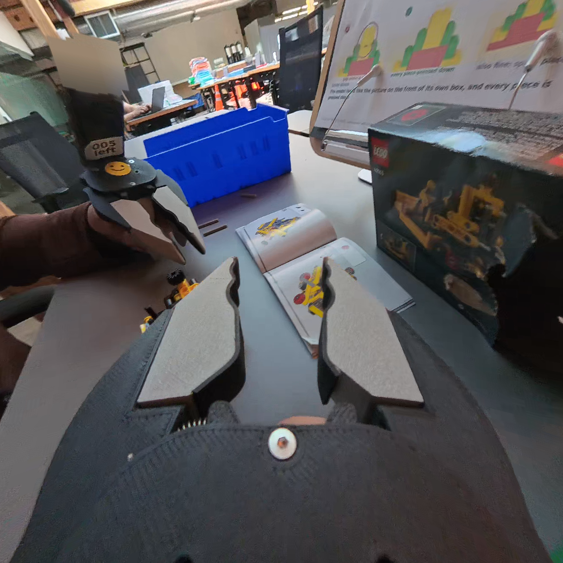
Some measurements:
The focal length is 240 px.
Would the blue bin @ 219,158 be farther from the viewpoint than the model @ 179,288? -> Yes.
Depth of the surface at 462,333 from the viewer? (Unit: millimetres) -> 174 millimetres.
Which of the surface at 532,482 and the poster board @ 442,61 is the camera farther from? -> The poster board @ 442,61.
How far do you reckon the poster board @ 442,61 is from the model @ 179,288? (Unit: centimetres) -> 30.1 centimetres.
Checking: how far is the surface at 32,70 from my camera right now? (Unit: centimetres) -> 476.8 centimetres.
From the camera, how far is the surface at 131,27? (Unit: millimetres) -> 4982 millimetres.
